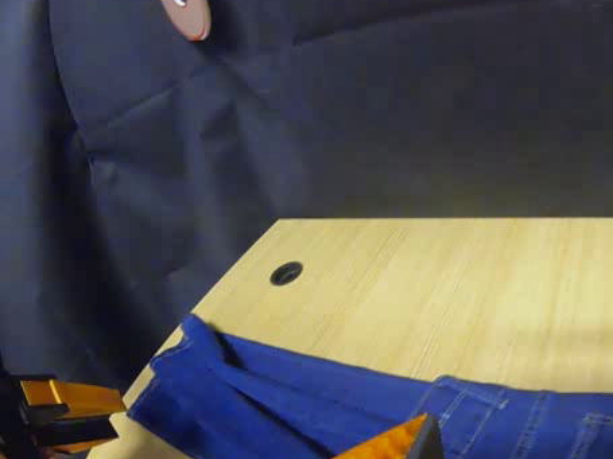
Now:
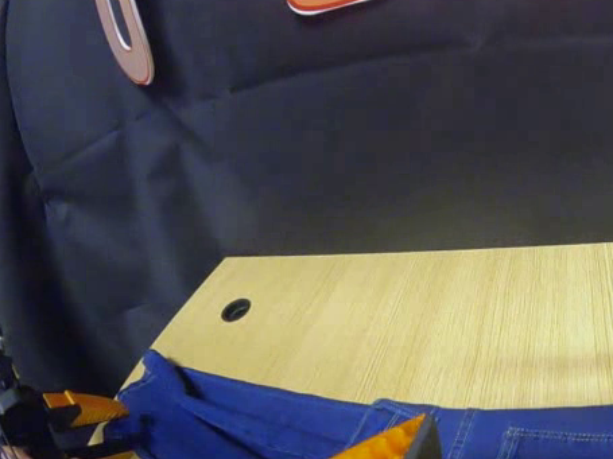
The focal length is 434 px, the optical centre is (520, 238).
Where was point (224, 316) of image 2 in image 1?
[273, 280]
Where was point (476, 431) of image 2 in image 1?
[550, 415]
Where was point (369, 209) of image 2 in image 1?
[439, 171]
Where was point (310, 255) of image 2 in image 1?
[370, 218]
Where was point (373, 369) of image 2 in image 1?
[435, 341]
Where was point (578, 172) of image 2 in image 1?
out of view
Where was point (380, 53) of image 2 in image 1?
[461, 2]
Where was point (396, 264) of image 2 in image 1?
[463, 231]
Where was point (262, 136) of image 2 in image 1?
[325, 91]
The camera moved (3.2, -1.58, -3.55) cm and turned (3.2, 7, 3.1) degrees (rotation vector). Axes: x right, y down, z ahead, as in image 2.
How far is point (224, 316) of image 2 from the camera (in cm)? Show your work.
Match in image 1: (273, 280)
Lens distortion: too large to triangulate
Estimated depth ≈ 56.2 cm
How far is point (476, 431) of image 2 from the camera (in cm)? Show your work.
Match in image 1: (550, 415)
Lens distortion: too large to triangulate
Estimated depth ≈ 34.9 cm
